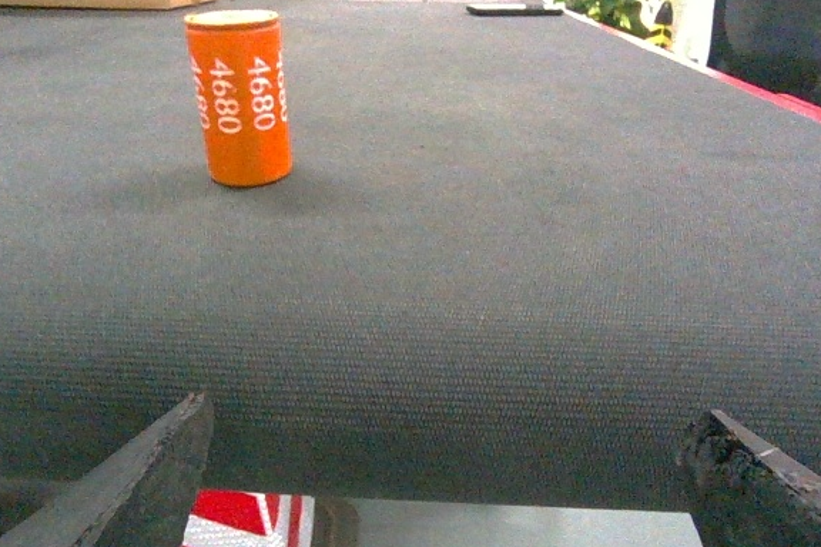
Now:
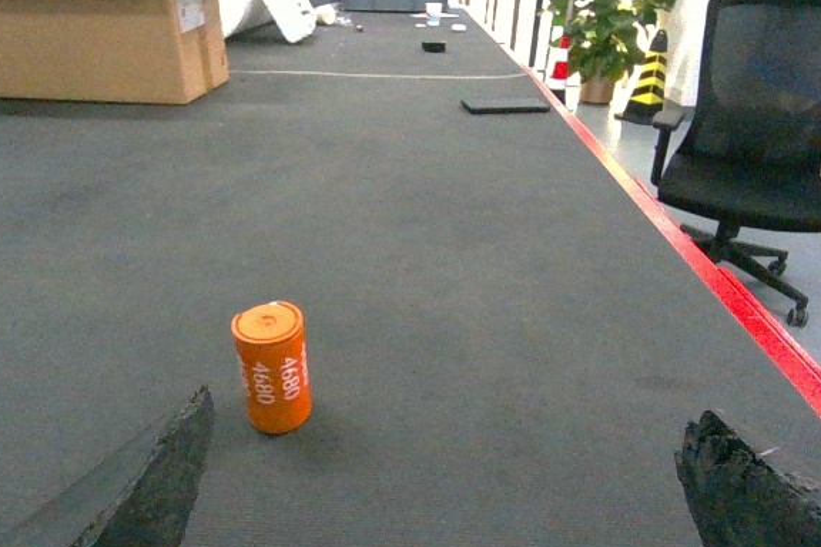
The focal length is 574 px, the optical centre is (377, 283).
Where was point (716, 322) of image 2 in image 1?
[787, 123]
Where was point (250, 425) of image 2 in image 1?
[211, 180]
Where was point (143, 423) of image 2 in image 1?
[73, 180]
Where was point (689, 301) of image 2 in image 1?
[749, 111]
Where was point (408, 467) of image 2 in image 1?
[418, 210]
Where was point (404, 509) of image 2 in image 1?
[414, 241]
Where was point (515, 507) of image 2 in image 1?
[565, 240]
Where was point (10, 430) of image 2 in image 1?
out of view
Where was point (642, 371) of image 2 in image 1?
[707, 150]
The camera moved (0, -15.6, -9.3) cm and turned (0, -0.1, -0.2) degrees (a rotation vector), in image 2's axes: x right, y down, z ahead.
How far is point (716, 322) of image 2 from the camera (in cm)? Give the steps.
Match in image 1: (787, 123)
Lens distortion: small
With the camera's turn undone = (787, 123) rotated by (0, 0.1, 0.2) degrees = (789, 124)
Shift in y = 124 − 322 = -198 px
Pixels from centre = 124 − 283 = -159 px
Depth = (focal length × move down − pixels from centre × move ahead) / shift = (574 × (-15.6) − (-159) × (-9.3)) / (-198) = (-8954.4 − 1478.7) / (-198) = -10433.1 / (-198) = 52.7 cm
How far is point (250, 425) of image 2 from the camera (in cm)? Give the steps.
Match in image 1: (211, 180)
Lens distortion: small
With the camera's turn undone = (211, 180) rotated by (0, 0.1, 0.2) degrees = (212, 179)
Shift in y = 179 − 425 = -246 px
Pixels from centre = 179 − 283 = -104 px
Depth = (focal length × move down − pixels from centre × move ahead) / shift = (574 × (-15.6) − (-104) × (-9.3)) / (-246) = (-8954.4 − 967.2) / (-246) = -9921.6 / (-246) = 40.3 cm
